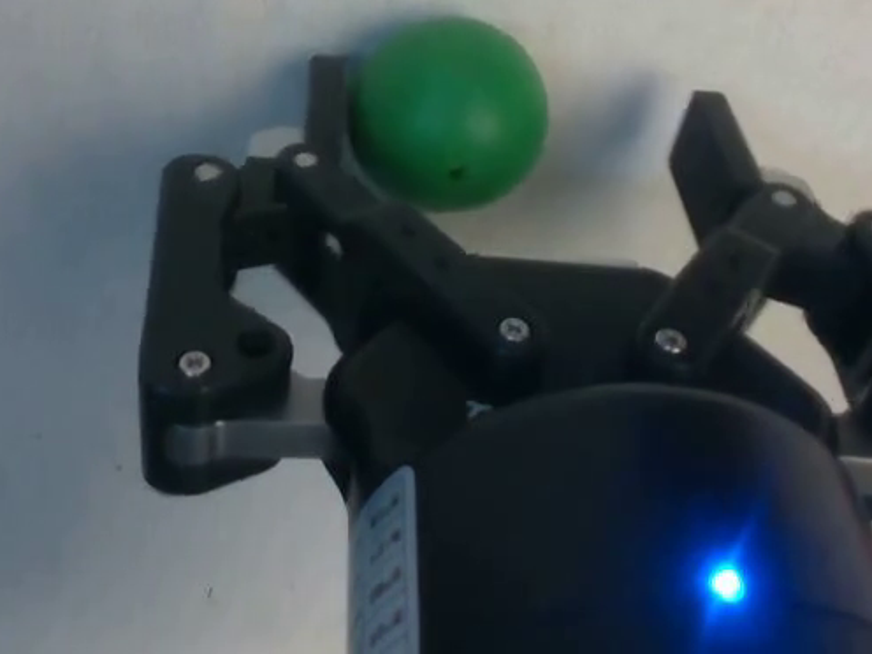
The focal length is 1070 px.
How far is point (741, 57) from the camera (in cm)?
26.1
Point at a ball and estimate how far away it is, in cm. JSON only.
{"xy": [449, 111], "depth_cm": 22.0}
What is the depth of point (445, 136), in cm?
22.1
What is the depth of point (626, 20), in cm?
25.2
